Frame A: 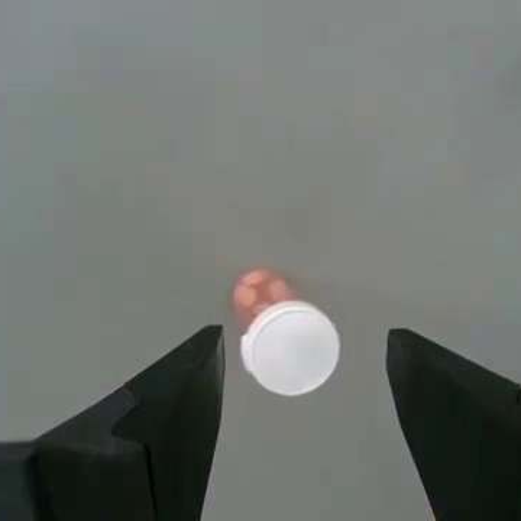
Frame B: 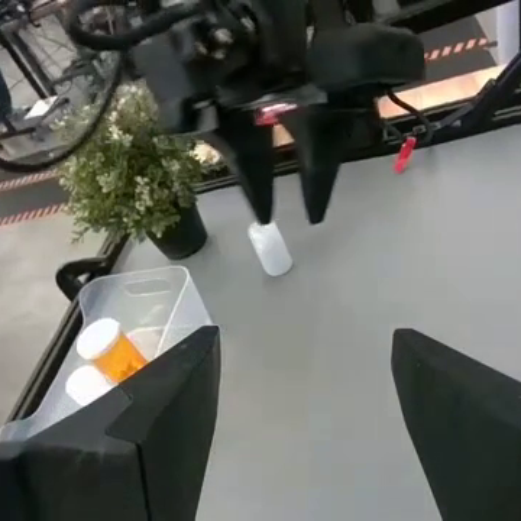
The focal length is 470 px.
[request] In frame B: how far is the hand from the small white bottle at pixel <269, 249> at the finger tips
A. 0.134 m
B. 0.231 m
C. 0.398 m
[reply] C. 0.398 m
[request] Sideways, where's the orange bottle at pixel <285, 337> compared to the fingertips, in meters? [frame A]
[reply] Left by 0.005 m.
